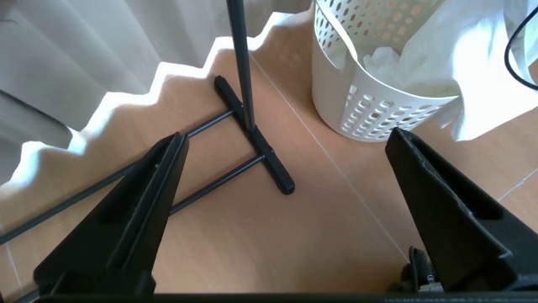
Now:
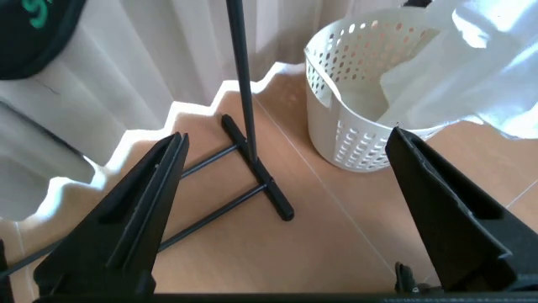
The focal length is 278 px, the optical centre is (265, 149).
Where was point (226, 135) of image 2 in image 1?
[220, 100]
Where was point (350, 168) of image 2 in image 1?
[358, 138]
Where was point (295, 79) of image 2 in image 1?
[297, 33]
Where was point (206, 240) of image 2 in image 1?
[200, 214]
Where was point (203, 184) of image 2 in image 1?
[196, 154]
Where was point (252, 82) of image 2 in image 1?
[249, 37]
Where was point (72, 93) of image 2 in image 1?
[32, 48]
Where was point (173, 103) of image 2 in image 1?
[160, 63]
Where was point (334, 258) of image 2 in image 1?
[336, 234]
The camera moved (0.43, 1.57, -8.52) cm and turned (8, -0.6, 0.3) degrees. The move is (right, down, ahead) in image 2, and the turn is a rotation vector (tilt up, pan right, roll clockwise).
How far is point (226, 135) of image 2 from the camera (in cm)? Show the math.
Same point in image 1: (220, 100)
Lens distortion: small
Without the rotation = (220, 100) rotated by (-8, 0.6, -0.3) degrees = (223, 140)
Parallax in y = 140 − 135 = 5 px, too small to triangulate
Depth by eye ≈ 94.5 cm
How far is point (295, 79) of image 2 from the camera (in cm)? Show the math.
Same point in image 1: (297, 33)
Lens distortion: small
Without the rotation = (297, 33) rotated by (-8, 0.6, -0.3) degrees = (298, 76)
Parallax in x = 298 − 295 = 3 px, too small to triangulate
Depth by eye ≈ 105.3 cm
